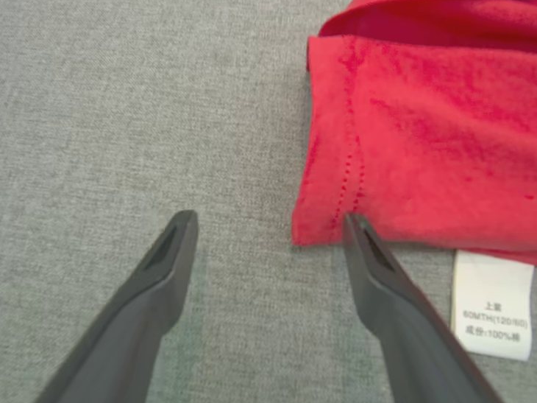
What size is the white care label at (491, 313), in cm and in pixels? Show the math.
Physical span ~ 3.2 cm
Edges: (489, 354), (496, 258)
Apparent span = sqrt((496 - 489)**2 + (354 - 258)**2) = 96 px
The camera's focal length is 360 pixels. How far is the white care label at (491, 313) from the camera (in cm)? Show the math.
Distance = focal length * physical span / apparent span = 360 * 3.2 / 96 = 12.0 cm
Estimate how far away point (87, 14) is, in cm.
16.2
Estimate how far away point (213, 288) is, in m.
0.12
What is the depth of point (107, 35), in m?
0.16
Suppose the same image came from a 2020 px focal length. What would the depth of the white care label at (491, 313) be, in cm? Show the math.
Distance = focal length * physical span / apparent span = 2020 * 3.2 / 96 = 67.3 cm
